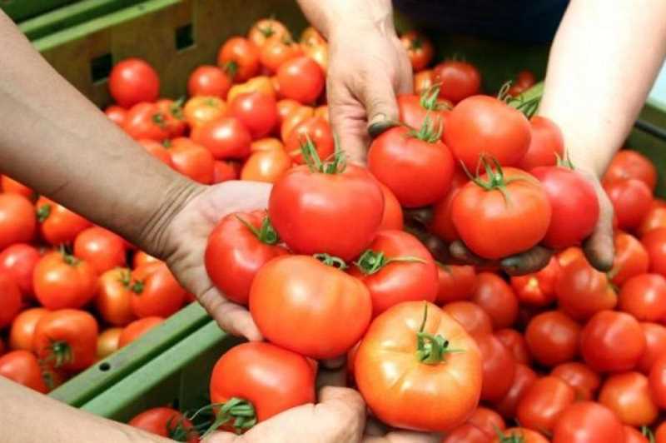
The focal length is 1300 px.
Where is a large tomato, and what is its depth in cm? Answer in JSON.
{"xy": [419, 368], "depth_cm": 78.3}
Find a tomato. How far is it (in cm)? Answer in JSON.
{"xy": [310, 306], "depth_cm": 79.1}
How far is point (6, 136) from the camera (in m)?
0.927
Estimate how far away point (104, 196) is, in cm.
98.0
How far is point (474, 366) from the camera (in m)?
0.793
